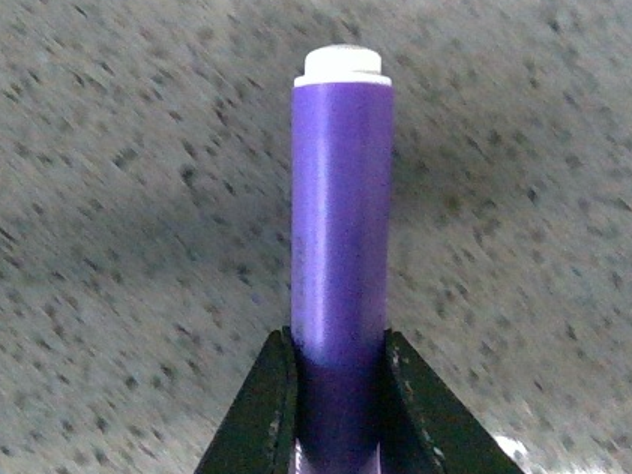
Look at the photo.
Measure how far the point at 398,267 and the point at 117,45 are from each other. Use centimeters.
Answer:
6
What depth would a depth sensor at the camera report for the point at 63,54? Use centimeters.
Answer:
10
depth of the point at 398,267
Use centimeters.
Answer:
11
